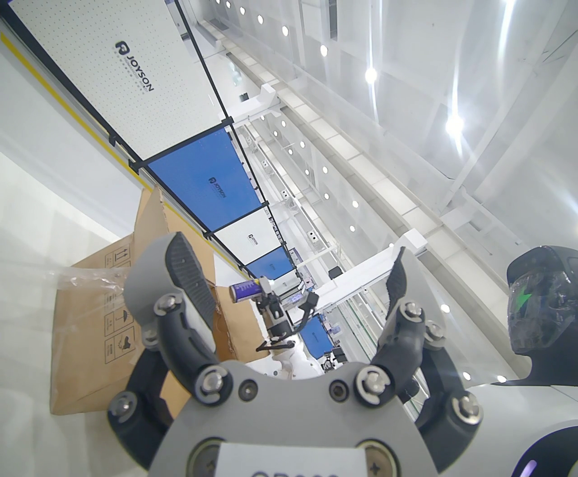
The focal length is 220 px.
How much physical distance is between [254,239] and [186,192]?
1752mm

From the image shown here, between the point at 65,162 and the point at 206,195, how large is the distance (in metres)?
1.710

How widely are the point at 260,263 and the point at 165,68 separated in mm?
3937

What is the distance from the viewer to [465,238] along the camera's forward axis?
6.106 metres

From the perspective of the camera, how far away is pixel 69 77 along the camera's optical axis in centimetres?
151.1

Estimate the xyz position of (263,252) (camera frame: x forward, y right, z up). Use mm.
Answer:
(4792, -694, -303)

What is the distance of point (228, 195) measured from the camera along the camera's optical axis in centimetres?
319.8

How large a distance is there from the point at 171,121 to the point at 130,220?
3.590 ft

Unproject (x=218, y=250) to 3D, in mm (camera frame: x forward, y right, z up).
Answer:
(3887, -1378, -215)

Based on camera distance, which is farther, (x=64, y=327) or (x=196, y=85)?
(x=196, y=85)

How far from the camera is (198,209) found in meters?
3.121

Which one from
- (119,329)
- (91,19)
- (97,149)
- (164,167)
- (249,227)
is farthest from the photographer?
(249,227)

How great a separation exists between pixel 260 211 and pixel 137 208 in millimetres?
2029

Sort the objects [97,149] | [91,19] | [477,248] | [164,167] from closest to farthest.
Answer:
[91,19] → [97,149] → [164,167] → [477,248]

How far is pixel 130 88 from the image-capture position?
1.767m

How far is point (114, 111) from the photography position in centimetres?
183.1

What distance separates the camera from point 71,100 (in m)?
1.650

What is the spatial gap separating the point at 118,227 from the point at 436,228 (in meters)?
7.551

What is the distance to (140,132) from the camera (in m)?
2.064

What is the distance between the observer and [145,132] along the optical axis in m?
2.084

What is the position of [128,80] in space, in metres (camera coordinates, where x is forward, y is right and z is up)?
(1.721, -1.416, 1.344)

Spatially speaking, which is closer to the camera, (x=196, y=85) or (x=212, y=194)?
(x=196, y=85)

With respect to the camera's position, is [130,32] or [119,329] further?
[130,32]
